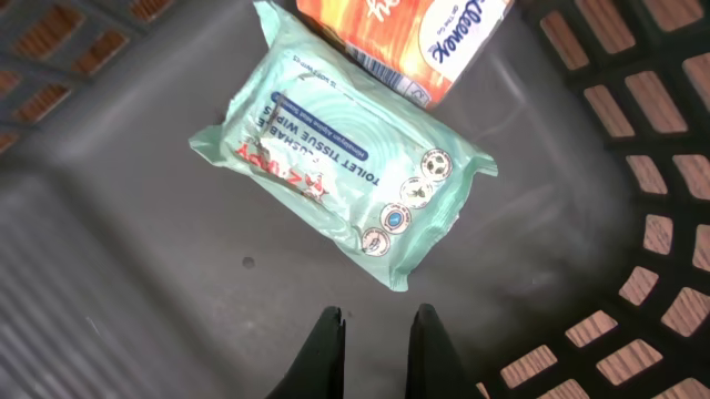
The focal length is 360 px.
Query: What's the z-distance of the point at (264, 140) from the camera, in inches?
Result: It's 6.1 inches away.
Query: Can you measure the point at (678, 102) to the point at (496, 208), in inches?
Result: My estimate is 3.2 inches.
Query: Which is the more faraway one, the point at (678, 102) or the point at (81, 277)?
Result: The point at (81, 277) is deeper.
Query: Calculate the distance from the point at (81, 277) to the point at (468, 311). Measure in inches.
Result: I get 8.5 inches.
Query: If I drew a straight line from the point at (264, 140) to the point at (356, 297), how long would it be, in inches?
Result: It comes to 3.8 inches.
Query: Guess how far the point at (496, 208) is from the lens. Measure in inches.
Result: Around 7.2 inches.
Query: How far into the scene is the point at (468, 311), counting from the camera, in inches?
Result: 7.6 inches or so.
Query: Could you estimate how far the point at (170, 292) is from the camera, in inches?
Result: Roughly 7.8 inches from the viewpoint.
